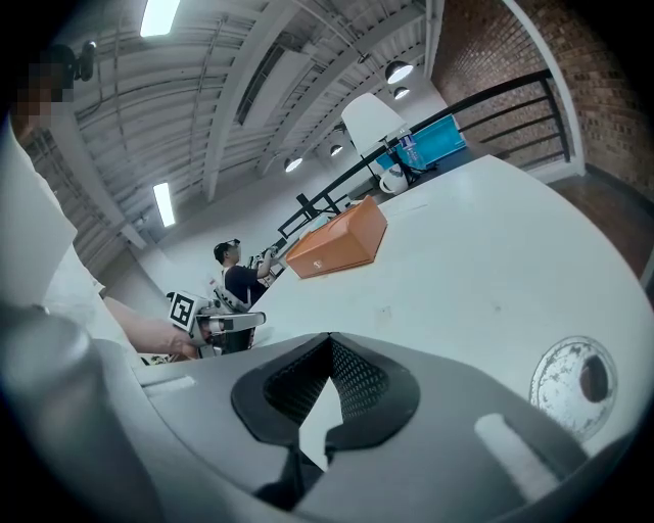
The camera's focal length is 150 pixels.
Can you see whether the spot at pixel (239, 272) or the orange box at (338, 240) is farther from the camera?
the spot at pixel (239, 272)

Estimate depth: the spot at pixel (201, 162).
2.38 metres

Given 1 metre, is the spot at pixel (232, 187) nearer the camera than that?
no

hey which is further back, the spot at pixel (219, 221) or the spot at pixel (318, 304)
the spot at pixel (219, 221)

